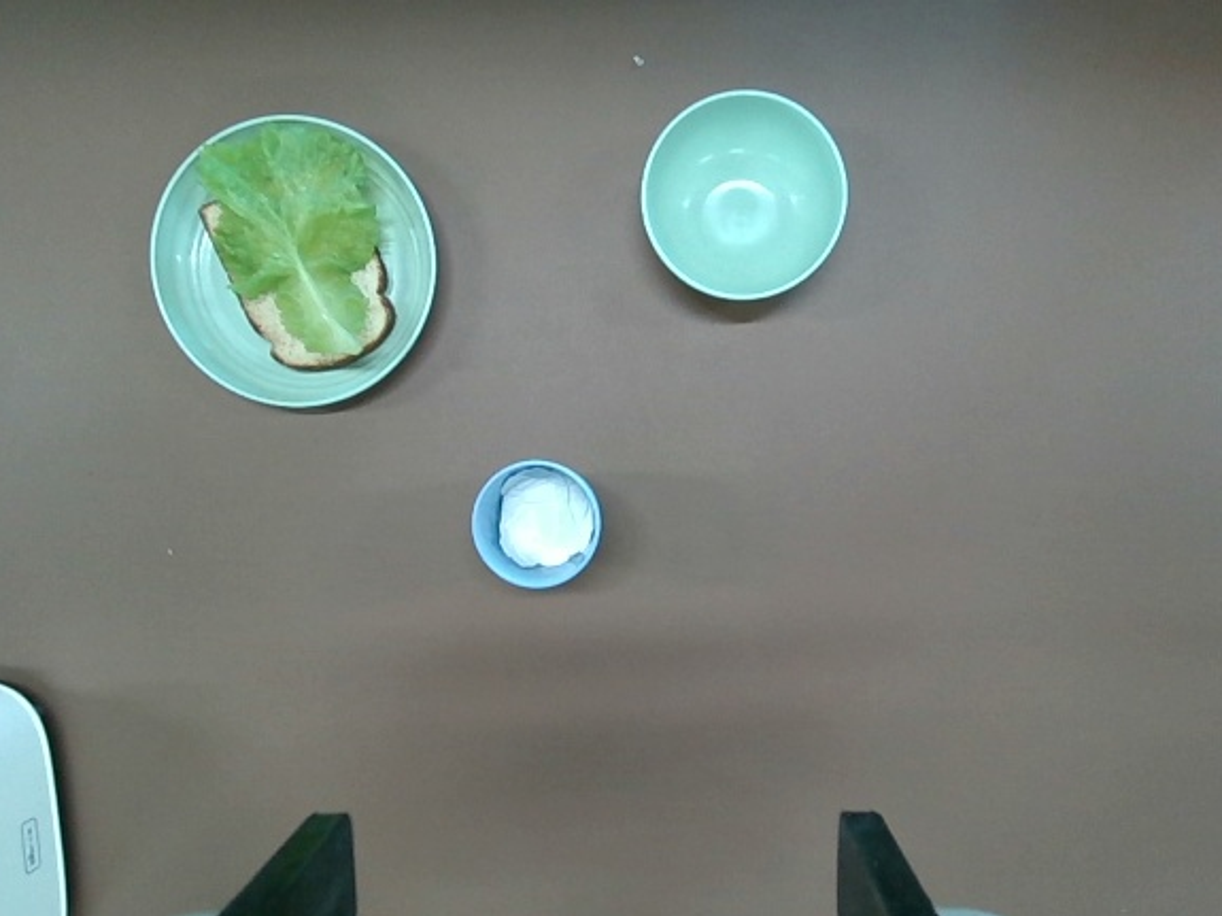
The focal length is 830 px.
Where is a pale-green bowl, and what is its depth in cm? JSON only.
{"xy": [744, 175], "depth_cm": 57.1}
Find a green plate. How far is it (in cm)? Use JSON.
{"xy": [202, 313], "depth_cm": 58.1}
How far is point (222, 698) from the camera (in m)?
0.622
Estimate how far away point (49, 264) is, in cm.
59.3
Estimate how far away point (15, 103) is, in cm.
58.3
